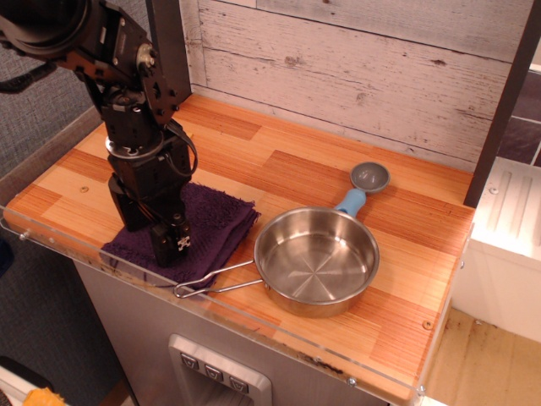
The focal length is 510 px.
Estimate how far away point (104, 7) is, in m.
0.28
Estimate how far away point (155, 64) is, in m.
0.32
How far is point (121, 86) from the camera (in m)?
0.32
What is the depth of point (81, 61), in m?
0.28
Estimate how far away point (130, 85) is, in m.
0.31
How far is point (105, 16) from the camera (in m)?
0.28
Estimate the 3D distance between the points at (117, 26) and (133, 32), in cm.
1.3
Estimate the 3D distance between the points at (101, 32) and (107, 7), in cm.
1.5
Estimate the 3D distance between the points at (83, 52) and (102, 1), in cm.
3.2
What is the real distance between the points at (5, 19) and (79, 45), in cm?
3.5
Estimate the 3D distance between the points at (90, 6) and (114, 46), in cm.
4.5
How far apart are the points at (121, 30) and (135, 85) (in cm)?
3.7
